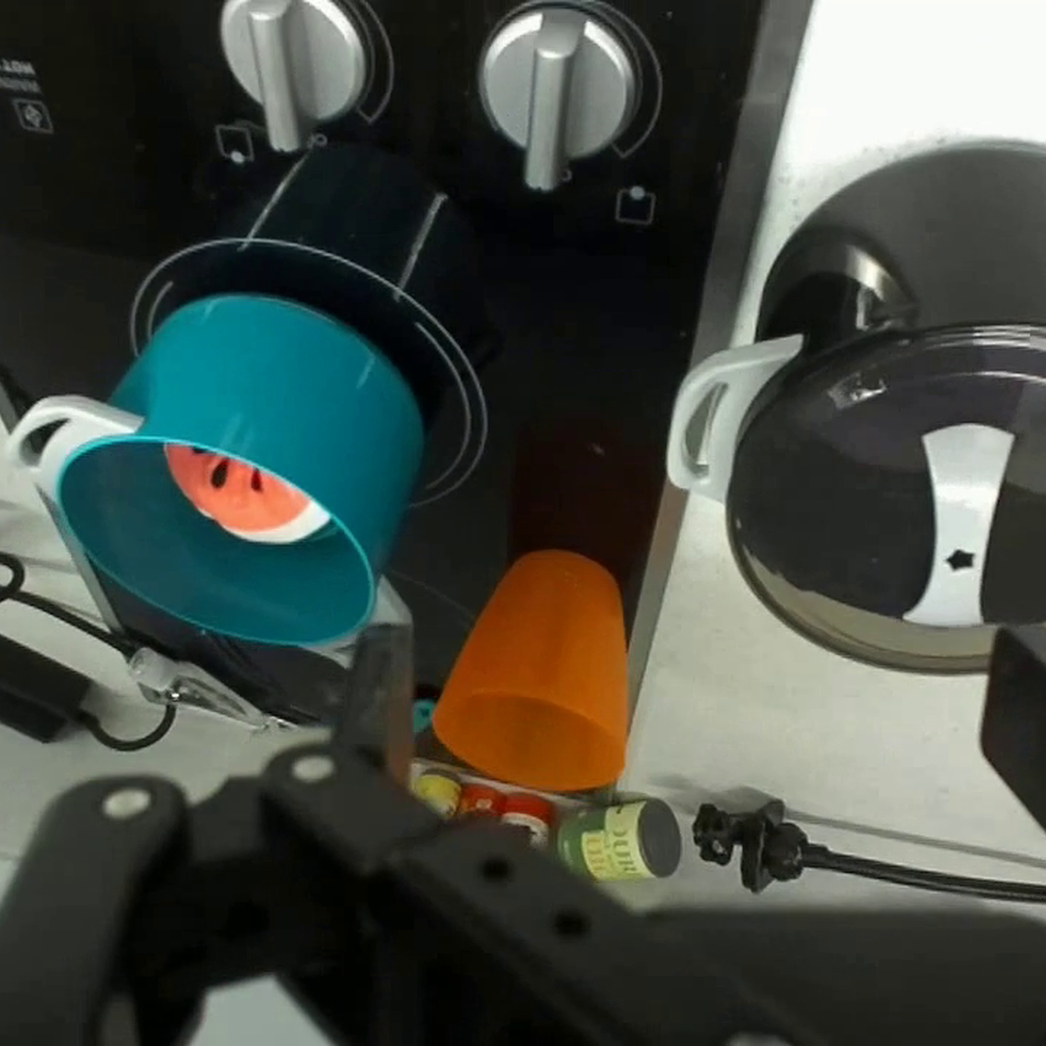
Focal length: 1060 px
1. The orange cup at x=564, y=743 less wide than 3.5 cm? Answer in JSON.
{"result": false}
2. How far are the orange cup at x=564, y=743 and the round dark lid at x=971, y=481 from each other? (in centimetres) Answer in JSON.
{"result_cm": 24.2}
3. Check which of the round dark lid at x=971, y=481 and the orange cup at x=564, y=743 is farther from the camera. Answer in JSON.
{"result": "orange cup"}
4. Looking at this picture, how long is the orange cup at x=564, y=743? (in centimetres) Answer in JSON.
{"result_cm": 10.0}
